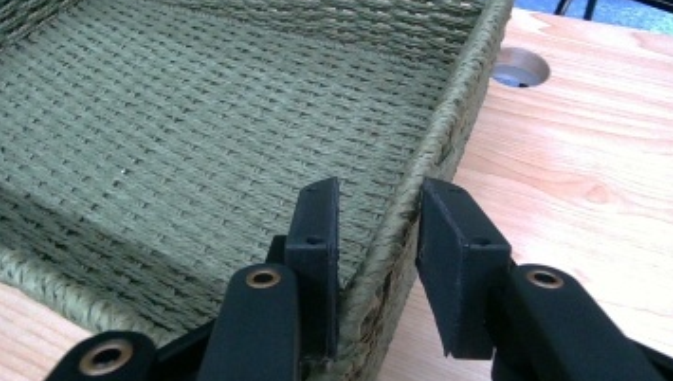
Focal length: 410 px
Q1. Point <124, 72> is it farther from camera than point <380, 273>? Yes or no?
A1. Yes

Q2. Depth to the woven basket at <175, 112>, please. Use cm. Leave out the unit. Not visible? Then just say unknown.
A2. 28.2

